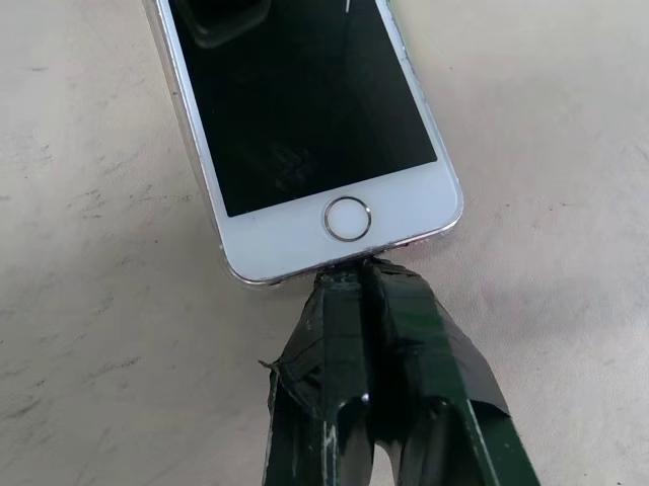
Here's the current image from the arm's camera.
Input: Find the depth of the surface at x=307, y=106. Give it in inches. Digits only.
Output: 4.0
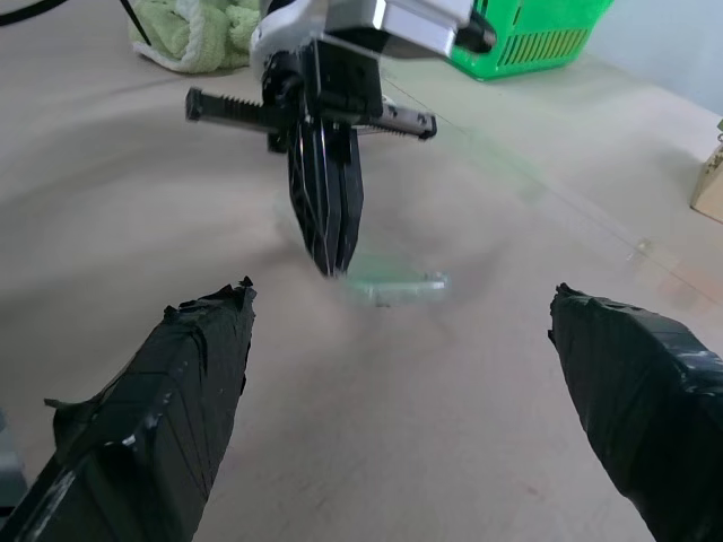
Input: Find the depth of the surface at x=306, y=439. Give it in inches. Digits only.
Output: 7.4
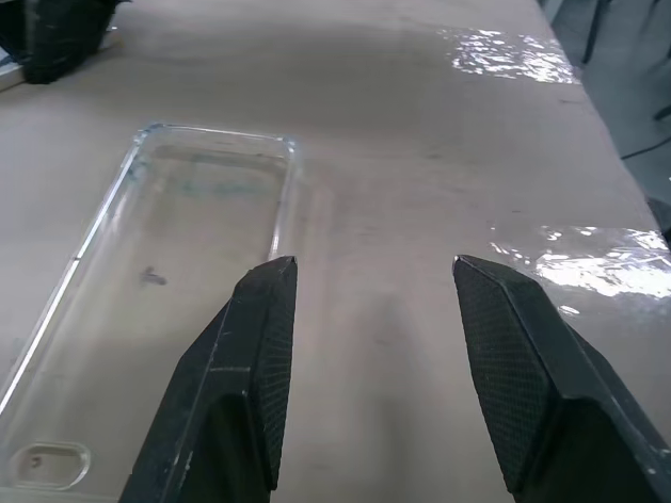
Input: Find the depth of the surface at x=578, y=223. Give it in inches. Digits only.
Output: 5.9
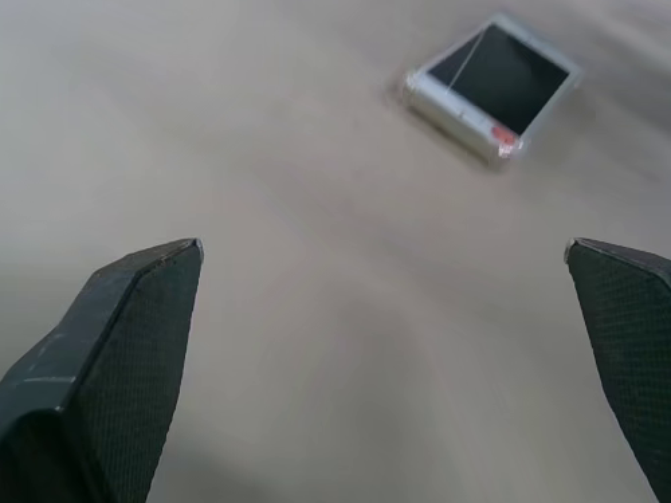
Input: Find the depth of the surface at x=381, y=102. Give it in inches. Digits only.
Output: 8.2
